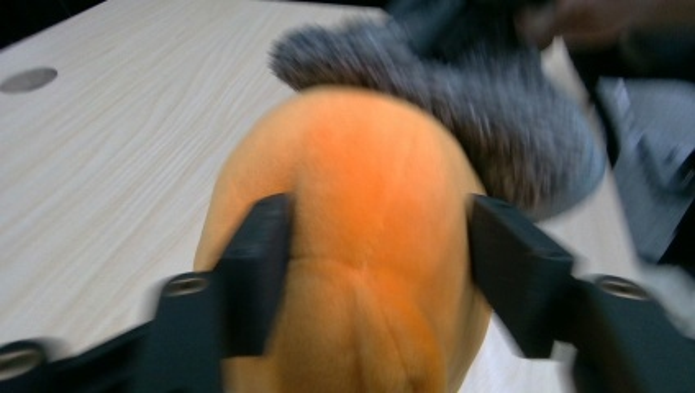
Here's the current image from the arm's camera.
When pixel <110, 303> and pixel <163, 174> are compared by distance to the camera, the closer is pixel <110, 303>.
Looking through the camera, pixel <145, 218> is about 0.226 meters away.
The depth of pixel <630, 174> is 1.169 meters.
Of pixel <645, 208> and pixel <266, 210>, the one farther from the camera is pixel <645, 208>.
